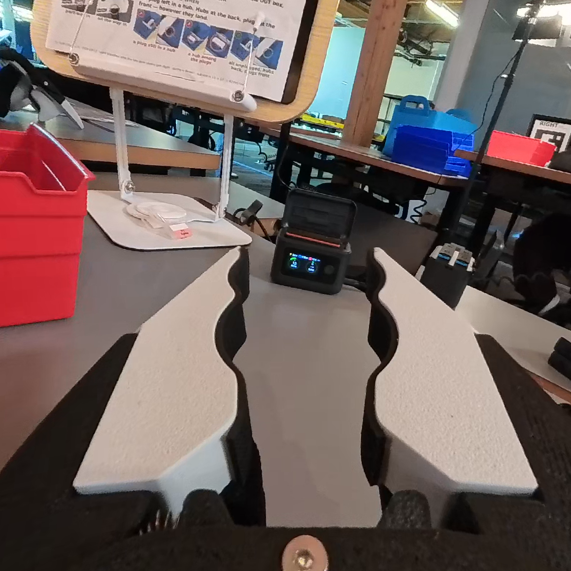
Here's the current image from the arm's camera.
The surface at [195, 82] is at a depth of 431 mm.
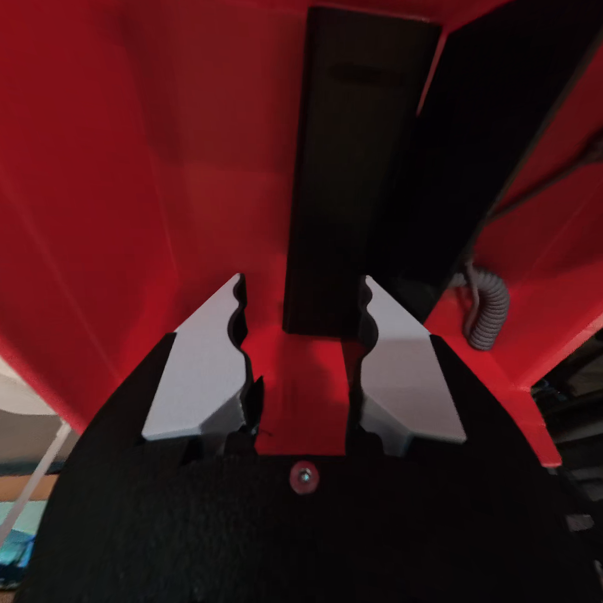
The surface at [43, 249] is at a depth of 87 mm.
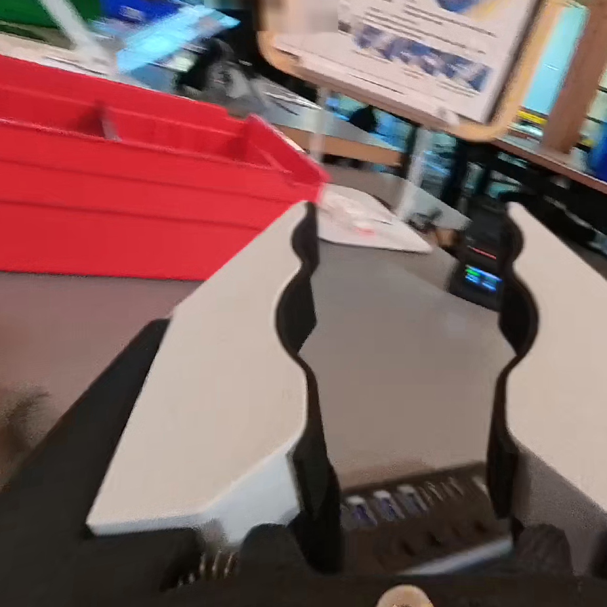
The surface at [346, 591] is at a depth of 55 mm.
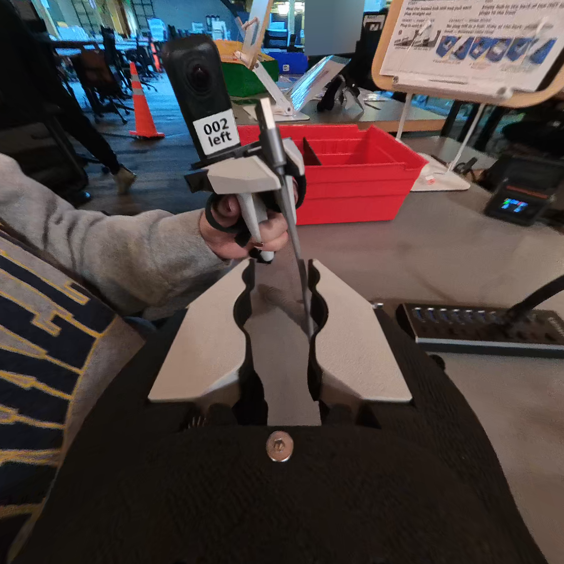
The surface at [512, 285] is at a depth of 318 mm.
